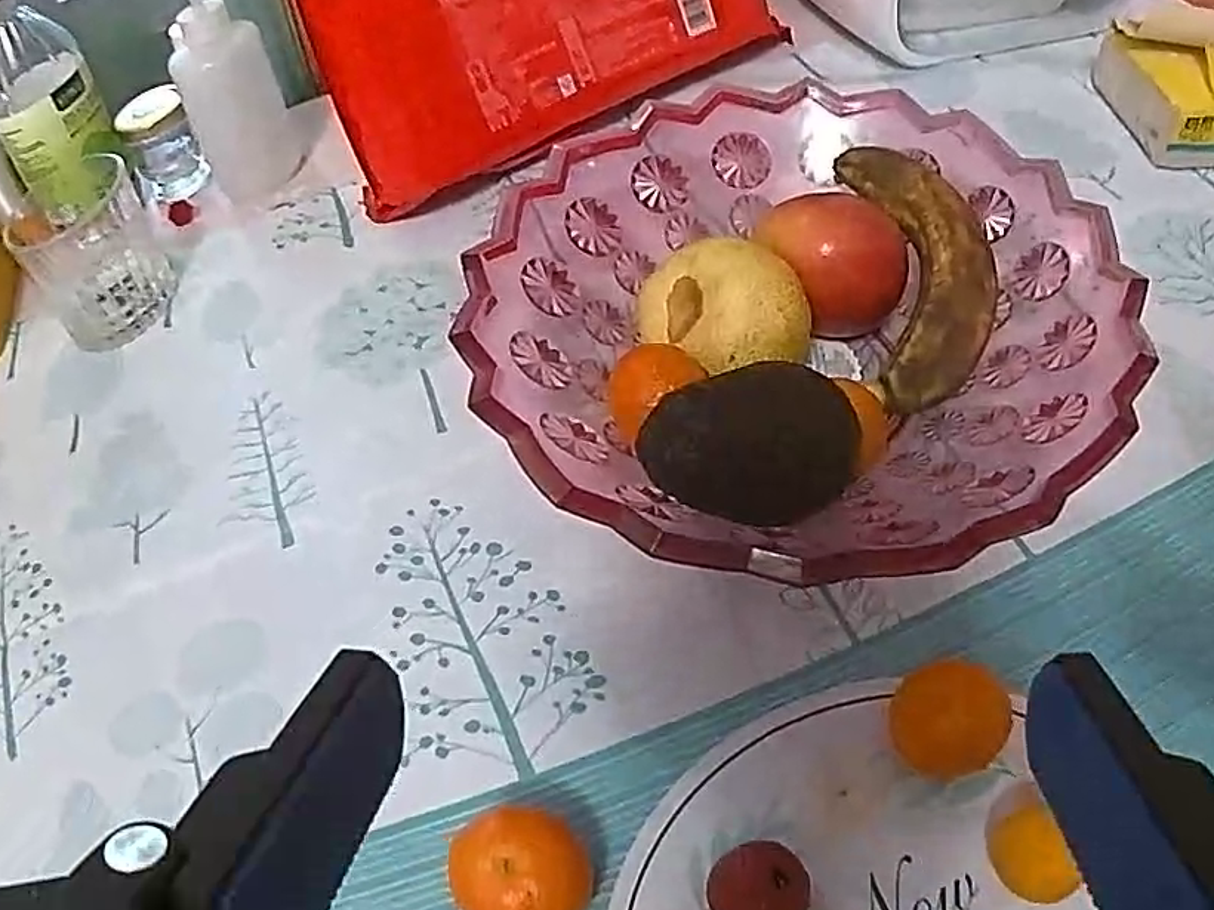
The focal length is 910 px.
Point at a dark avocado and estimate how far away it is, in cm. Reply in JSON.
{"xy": [754, 444], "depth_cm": 28.5}
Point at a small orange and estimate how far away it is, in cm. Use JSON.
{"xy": [515, 866], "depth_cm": 24.5}
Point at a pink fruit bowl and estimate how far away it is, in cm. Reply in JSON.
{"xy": [976, 471], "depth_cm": 33.0}
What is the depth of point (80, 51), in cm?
44.7
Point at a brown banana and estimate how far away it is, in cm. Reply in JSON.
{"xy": [934, 358], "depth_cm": 36.4}
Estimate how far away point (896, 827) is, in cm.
28.0
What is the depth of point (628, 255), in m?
0.41
